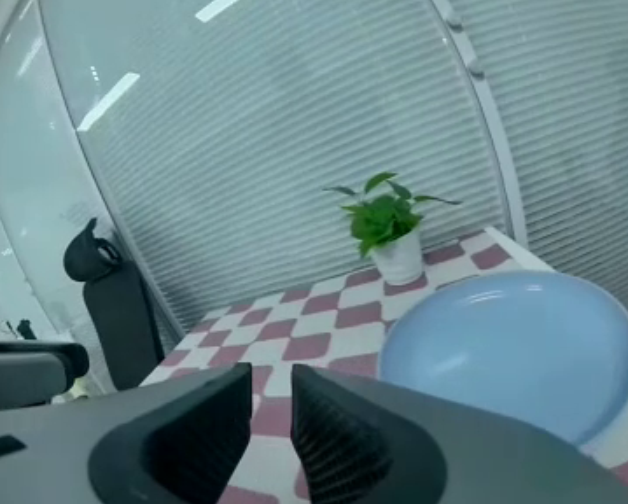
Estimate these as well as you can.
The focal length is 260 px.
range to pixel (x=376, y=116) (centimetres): 54.8
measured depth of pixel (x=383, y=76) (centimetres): 51.0
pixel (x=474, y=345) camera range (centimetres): 29.6
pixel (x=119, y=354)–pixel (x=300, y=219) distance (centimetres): 77.9
